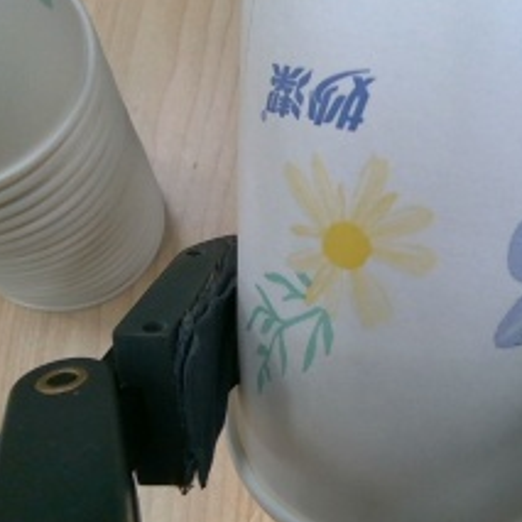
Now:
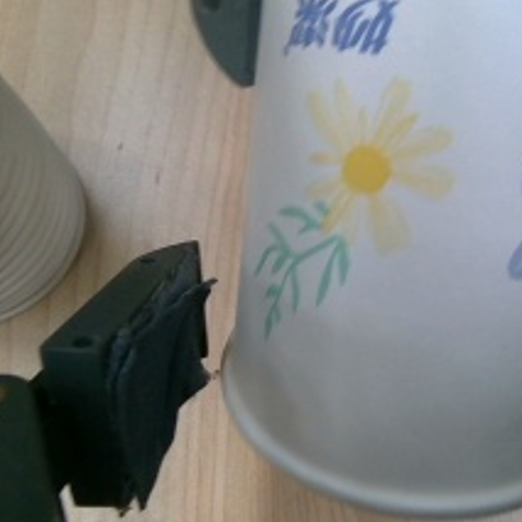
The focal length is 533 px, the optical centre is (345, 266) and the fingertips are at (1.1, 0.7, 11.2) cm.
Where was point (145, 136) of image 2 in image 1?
[216, 157]
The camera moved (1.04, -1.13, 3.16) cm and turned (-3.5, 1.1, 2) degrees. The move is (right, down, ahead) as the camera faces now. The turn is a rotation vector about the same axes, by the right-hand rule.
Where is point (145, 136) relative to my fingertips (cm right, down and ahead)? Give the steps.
Same point in image 1: (216, 157)
Lens distortion: small
With the camera's turn undone = (216, 157) rotated by (3.5, -1.1, -2) degrees = (199, 127)
Disparity in x = 199 - 145 = 54 px
Pixels from centre = 199 - 345 = -146 px
Depth = (focal length * move right - pixels from centre * move ahead) / disparity = (533 * 1.04 - (-146) * 3.16) / 54 = (554.32 - (-461.36)) / 54 = 1015.68 / 54 = 18.8 cm
Right of the camera = (x - centre x) * depth / focal length = (145 - 345) * 18.8 / 533 = -7.1 cm
Down from the camera = (y - centre y) * depth / focal length = (136 - 266) * 18.8 / 533 = -4.6 cm
Offset = (right, down, depth) - fingertips = (-7.1, -4.6, 18.8) - (1.1, 0.7, 11.2) = (-8.2, -5.3, 7.6) cm
Would the fingertips close on that exact spot? no
